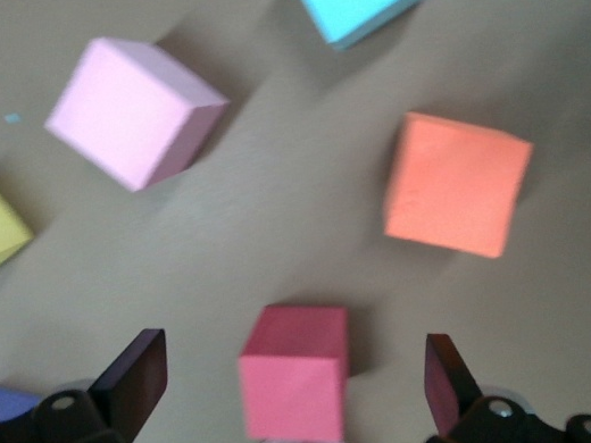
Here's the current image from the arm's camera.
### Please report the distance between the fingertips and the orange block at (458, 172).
Approximately 12.1 cm.

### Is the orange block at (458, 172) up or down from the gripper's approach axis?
Up.

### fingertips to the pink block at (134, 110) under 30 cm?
Yes.

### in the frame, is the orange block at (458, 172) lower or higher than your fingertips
Higher.

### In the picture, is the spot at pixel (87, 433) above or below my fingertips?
Below.

